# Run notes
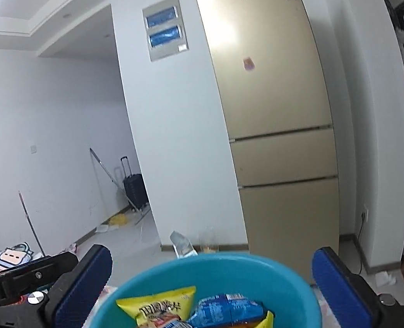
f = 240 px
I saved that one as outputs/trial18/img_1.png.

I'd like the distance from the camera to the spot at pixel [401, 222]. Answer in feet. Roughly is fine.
3 feet.
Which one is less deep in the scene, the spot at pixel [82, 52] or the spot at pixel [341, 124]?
The spot at pixel [341, 124].
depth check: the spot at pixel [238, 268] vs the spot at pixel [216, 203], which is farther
The spot at pixel [216, 203].
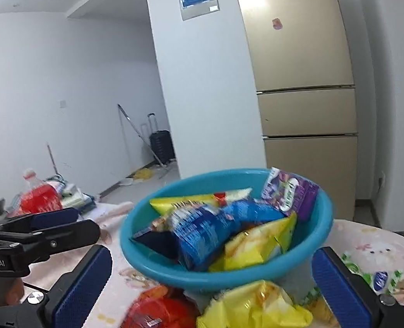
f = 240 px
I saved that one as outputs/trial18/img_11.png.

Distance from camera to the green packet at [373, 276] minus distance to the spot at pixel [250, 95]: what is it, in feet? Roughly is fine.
-5 feet.
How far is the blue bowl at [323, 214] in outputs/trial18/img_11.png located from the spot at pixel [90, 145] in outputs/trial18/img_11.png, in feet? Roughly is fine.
10 feet.
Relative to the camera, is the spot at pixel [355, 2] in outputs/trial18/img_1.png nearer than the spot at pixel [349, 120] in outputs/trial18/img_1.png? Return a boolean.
True
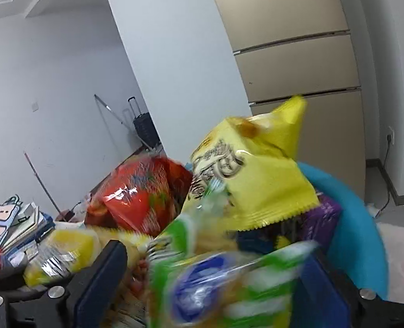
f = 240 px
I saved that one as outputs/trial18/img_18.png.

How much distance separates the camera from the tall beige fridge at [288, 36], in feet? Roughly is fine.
3 feet.
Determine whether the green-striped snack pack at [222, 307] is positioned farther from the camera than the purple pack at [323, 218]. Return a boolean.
False
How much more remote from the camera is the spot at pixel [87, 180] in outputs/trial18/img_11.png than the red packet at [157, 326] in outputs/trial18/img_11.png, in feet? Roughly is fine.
8 feet.
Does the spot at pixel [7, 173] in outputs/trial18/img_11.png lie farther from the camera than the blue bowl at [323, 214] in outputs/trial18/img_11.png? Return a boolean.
True
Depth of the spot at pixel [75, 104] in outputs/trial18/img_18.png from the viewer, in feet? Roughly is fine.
8 feet.
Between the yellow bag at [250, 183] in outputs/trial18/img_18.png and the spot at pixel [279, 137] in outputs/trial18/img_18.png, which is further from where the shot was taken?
The spot at pixel [279, 137] in outputs/trial18/img_18.png.
